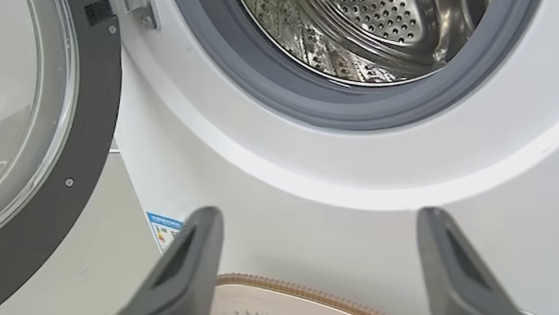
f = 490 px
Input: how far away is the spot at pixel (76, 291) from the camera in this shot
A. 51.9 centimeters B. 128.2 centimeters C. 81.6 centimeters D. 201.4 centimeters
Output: C.
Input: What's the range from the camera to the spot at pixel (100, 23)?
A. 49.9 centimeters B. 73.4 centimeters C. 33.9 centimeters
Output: A.
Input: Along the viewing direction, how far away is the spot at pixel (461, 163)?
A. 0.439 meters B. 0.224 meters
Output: A.
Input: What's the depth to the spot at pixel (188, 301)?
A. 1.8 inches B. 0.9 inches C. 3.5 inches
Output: C.
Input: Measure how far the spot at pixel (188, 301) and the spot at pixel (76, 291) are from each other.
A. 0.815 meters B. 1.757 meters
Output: A.
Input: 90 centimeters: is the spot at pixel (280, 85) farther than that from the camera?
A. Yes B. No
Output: B.
